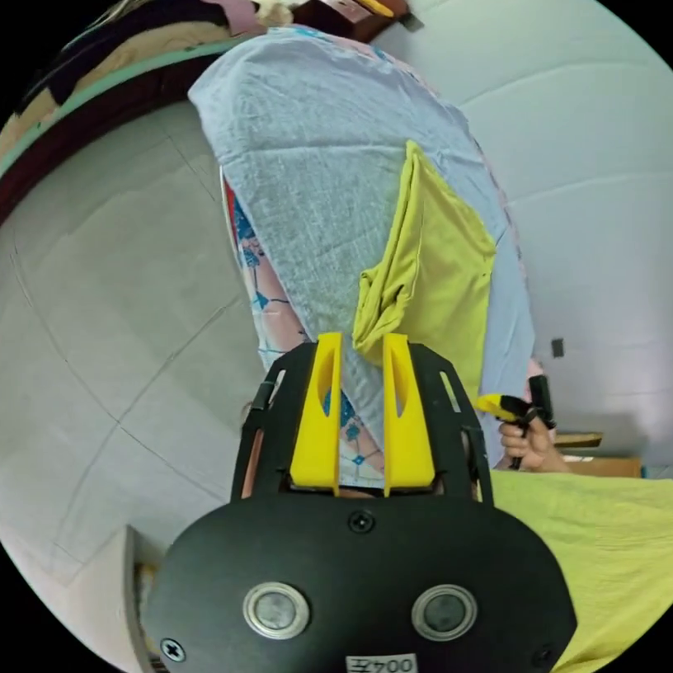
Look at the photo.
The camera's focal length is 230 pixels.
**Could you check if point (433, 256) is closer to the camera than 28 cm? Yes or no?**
No

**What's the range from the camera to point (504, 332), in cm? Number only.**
62.0

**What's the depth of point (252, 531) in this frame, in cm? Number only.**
4.3

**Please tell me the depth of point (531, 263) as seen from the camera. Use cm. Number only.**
113.4

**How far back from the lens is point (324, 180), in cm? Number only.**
24.8

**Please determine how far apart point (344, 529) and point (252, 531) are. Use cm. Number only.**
2.3

